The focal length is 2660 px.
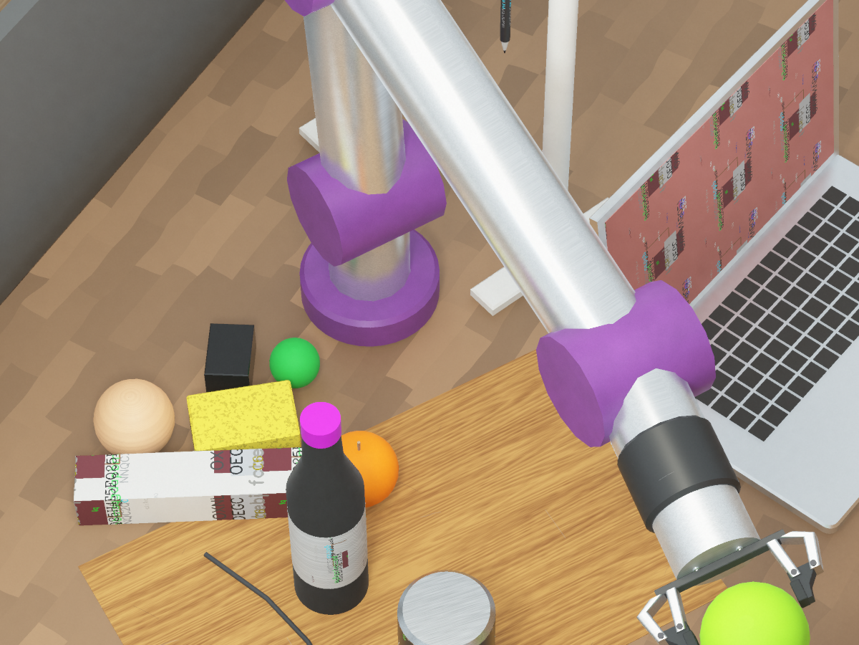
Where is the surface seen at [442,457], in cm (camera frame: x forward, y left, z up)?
(221.3, -1.0, -11.2)

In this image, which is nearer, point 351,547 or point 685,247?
point 351,547

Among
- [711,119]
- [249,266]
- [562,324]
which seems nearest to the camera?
[562,324]

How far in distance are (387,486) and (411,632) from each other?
0.639 ft

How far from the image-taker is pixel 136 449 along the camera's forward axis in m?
2.175

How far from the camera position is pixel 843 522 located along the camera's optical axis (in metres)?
2.168

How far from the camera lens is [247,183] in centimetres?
239.2

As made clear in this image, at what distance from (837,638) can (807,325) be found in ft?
0.980

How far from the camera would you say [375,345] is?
227.7 centimetres

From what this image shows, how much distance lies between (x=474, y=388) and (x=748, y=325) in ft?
0.793

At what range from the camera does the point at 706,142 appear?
85.70 inches

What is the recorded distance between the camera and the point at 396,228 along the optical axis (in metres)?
2.184

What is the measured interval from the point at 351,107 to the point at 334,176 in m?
0.086

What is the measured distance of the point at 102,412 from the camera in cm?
217.6

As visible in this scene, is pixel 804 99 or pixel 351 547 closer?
pixel 351 547

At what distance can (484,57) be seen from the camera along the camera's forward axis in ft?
8.141

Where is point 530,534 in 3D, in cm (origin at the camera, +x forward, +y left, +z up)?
(216.7, -8.2, -17.3)
